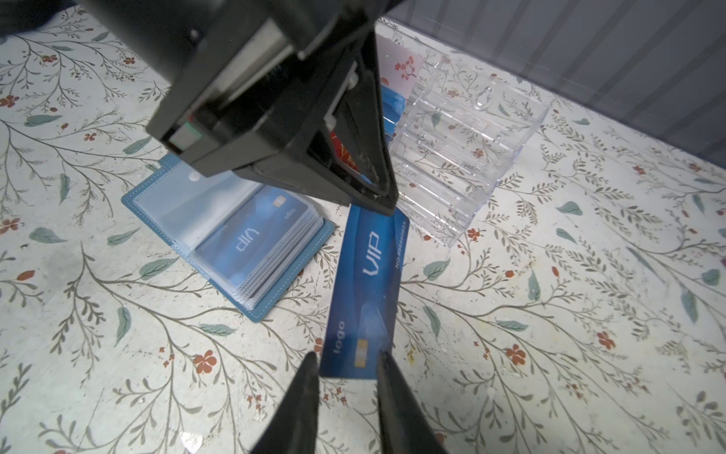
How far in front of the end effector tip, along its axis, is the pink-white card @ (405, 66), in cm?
21.3 cm
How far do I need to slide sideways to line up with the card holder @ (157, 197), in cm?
15.9 cm left
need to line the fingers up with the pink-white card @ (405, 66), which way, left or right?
right
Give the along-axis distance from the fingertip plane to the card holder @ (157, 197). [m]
0.140 m
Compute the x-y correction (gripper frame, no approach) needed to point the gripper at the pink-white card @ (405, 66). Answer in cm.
5.5 cm right, 10.1 cm up
